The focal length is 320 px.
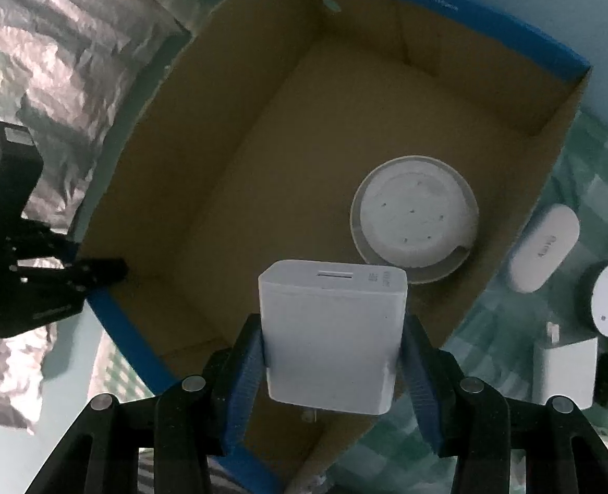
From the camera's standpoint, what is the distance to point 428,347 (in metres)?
0.092

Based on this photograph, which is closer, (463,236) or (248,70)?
(463,236)

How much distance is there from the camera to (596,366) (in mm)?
165

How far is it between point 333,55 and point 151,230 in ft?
0.747

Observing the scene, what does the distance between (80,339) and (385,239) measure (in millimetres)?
891

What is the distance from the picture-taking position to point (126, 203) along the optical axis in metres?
0.222

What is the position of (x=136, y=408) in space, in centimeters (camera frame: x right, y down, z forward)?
(-4.7, 4.4, 7.1)

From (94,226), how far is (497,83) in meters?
0.306

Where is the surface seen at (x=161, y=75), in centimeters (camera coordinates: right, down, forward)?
(-22.1, -25.6, 40.6)

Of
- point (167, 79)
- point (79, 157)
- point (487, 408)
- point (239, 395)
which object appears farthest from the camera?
point (79, 157)

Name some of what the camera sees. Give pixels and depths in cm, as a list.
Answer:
- white plug adapter (569,370): 15.7 cm
- white oval case (546,250): 17.4 cm
- blue cardboard box (220,197): 29.2 cm
- white square charger (332,333): 10.5 cm

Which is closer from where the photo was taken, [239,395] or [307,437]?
[239,395]

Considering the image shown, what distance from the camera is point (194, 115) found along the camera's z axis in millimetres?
226

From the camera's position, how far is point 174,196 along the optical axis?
26.1cm

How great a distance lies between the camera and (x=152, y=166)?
0.732 feet

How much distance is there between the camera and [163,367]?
0.198 m

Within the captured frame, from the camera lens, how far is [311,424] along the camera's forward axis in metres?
0.234

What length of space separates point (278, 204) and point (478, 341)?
0.196 m
